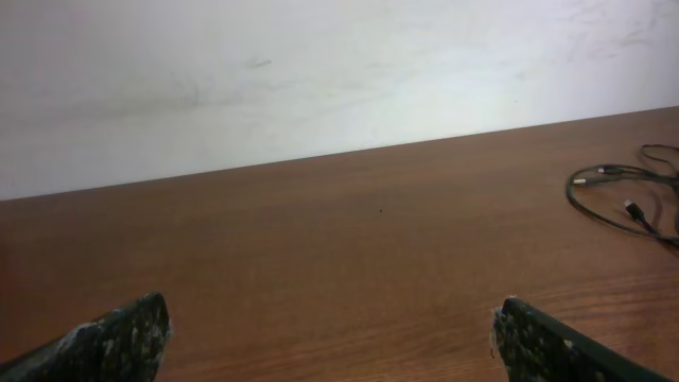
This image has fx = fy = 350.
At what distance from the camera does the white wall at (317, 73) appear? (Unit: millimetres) 562 millimetres
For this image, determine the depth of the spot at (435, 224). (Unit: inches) 16.5 inches
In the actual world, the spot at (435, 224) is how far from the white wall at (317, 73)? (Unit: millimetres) 313 millimetres
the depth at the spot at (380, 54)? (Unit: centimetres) 56.3 centimetres
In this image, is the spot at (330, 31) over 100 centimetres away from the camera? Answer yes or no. No
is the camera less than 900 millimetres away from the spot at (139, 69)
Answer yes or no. Yes
